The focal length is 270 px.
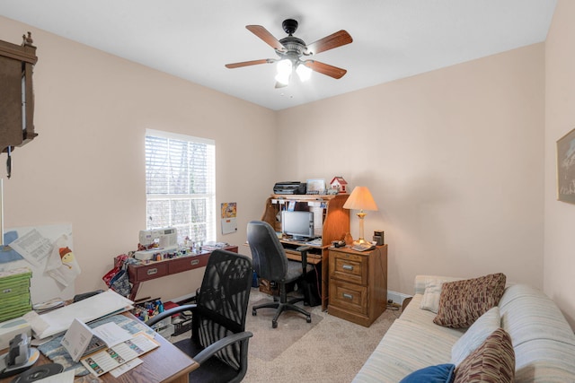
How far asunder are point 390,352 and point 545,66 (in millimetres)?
2717

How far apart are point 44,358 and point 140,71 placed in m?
2.69

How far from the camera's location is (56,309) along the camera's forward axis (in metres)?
1.42

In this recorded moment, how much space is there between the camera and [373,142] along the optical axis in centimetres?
339

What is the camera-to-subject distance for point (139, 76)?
2828 millimetres

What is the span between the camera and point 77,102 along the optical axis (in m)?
2.42

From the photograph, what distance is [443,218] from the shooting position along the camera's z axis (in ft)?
9.53

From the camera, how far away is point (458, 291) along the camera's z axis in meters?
1.97

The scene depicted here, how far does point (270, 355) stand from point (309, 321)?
0.64 m

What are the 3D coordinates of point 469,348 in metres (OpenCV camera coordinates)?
(0.87, 0.75, 1.29)

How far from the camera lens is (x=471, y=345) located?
1.29 m

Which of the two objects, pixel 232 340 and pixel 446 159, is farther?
pixel 446 159

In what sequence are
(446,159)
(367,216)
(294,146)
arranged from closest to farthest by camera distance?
(446,159) → (367,216) → (294,146)

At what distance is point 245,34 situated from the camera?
227cm

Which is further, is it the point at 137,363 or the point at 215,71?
the point at 215,71

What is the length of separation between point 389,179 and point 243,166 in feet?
6.61

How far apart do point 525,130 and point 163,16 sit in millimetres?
3249

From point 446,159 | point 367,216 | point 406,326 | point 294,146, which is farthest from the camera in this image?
point 294,146

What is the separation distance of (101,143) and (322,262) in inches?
101

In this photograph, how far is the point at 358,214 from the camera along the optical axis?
316 centimetres

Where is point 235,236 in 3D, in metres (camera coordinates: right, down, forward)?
(-0.74, 0.64, 3.82)

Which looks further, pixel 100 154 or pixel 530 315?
pixel 100 154

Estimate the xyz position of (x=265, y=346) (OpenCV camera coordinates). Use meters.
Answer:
(-0.20, 1.38, 2.38)
